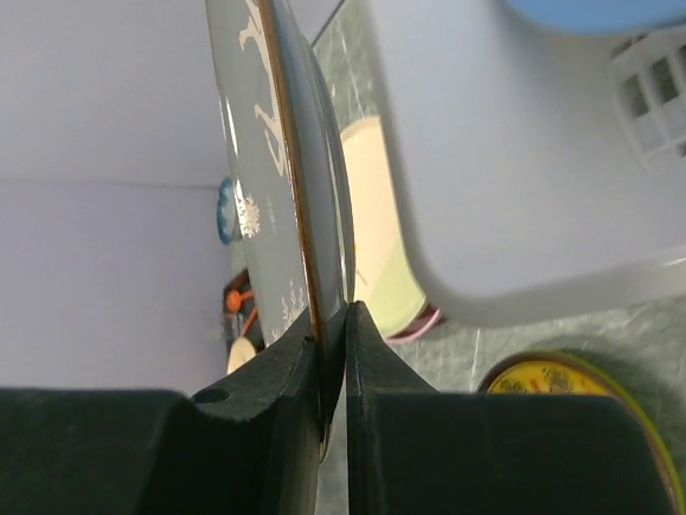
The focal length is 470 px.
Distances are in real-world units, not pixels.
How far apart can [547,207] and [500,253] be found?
4.5 centimetres

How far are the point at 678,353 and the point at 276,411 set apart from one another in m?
0.273

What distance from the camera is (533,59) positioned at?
0.803 ft

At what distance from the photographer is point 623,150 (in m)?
0.247

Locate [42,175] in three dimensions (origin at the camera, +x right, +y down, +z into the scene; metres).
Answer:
(-0.574, -0.156, 0.890)

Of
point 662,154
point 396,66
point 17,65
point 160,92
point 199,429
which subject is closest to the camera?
point 199,429

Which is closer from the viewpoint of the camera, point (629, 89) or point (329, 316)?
point (329, 316)

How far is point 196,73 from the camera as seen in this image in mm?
686

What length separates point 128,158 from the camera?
2.912ft

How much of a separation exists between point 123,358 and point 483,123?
867mm

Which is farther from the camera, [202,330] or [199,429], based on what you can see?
[202,330]

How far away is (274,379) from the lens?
83mm

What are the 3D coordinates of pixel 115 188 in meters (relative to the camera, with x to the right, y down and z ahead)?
(-0.470, -0.142, 0.966)

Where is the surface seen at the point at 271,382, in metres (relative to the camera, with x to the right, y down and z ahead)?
(-0.012, 0.022, 0.081)

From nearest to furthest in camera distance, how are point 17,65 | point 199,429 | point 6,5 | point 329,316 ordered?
point 199,429
point 329,316
point 6,5
point 17,65

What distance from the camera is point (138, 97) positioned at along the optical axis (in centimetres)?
71.6

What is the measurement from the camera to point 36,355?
82.9 centimetres

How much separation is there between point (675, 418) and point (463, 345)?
166mm

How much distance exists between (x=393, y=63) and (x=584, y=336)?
0.215m

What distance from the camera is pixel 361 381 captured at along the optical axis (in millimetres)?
81

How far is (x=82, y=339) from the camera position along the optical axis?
868mm

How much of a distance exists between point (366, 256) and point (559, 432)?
423 millimetres
